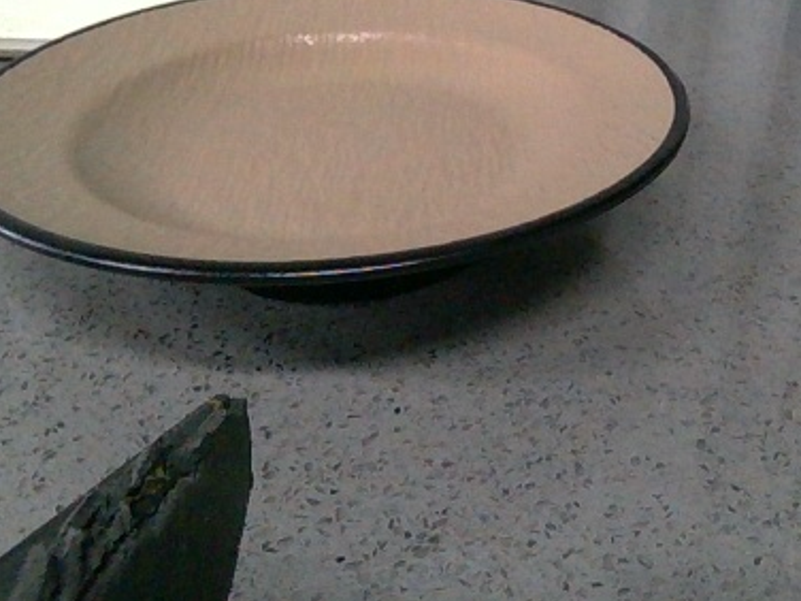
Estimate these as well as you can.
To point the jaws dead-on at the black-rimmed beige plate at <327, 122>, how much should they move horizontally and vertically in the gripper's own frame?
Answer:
7.5 centimeters left, then 5.1 centimeters down.
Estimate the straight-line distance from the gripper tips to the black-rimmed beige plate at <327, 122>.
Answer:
23.2 centimeters.
